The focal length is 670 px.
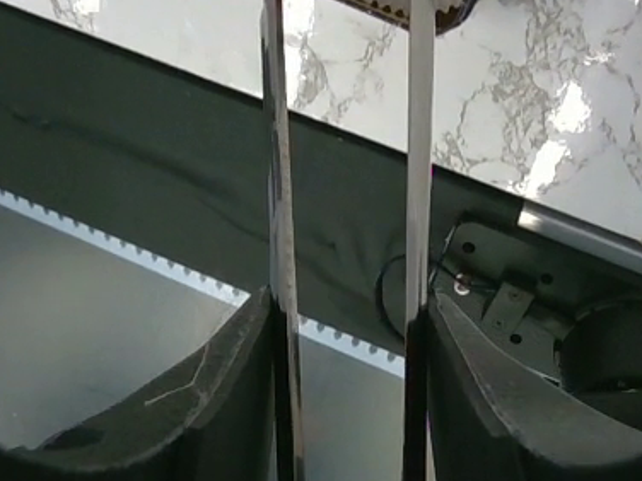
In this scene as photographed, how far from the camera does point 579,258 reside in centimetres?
31.2

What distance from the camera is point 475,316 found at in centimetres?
34.1

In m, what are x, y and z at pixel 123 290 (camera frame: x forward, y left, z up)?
(0.433, 0.124, -0.032)

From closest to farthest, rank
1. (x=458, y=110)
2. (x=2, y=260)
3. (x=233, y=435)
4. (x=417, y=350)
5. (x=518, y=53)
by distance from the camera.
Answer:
(x=233, y=435)
(x=417, y=350)
(x=518, y=53)
(x=458, y=110)
(x=2, y=260)

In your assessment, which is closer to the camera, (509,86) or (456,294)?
(509,86)

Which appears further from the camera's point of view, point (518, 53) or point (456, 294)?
point (456, 294)

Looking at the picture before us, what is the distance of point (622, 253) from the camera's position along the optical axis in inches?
12.12

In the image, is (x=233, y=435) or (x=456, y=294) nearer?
(x=233, y=435)

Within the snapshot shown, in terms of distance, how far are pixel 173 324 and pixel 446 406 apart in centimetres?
34.7

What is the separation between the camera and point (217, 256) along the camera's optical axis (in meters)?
0.392

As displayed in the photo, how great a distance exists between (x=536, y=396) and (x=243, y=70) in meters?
0.276

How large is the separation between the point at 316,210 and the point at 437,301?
0.224 meters

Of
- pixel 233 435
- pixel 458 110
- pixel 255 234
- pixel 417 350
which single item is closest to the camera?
pixel 233 435

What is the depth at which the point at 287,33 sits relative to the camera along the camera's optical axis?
1.030 feet

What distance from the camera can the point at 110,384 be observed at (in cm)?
48.3

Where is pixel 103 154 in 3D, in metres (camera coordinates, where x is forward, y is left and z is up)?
(0.384, 0.123, 0.049)

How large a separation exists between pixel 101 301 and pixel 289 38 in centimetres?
22.7

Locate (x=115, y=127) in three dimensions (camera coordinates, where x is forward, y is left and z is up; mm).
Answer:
(372, 113, 63)

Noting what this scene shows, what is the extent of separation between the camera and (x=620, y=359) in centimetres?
26.7

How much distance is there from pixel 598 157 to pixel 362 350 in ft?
0.566

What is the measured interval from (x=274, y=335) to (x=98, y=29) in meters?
0.278

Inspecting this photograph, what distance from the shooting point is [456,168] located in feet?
1.042

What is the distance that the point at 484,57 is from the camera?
0.287 m
